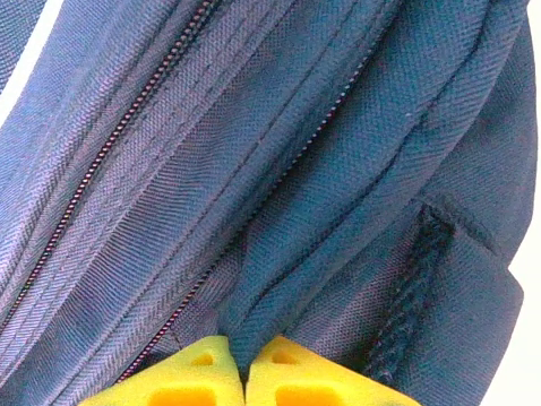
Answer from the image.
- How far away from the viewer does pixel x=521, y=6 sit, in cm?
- 8.1 cm.
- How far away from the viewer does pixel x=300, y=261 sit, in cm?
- 8.9 cm.
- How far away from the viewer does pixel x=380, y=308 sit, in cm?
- 10.8 cm.
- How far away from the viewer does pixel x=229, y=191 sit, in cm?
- 9.0 cm.
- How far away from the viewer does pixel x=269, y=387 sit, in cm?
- 7.0 cm.
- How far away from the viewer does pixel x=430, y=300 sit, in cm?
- 10.4 cm.
